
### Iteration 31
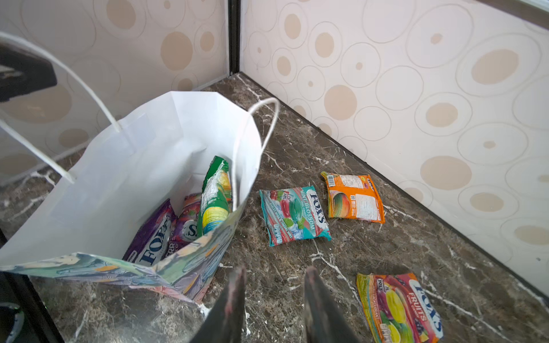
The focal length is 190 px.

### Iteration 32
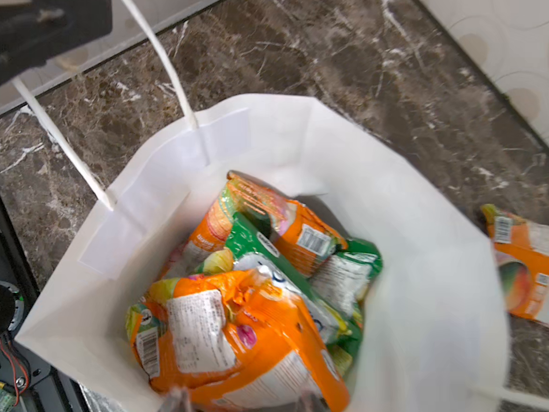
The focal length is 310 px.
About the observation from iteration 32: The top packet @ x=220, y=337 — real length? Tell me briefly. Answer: 0.136 m end to end.
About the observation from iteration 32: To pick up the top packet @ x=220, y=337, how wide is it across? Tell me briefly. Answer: Somewhere near 0.096 m.
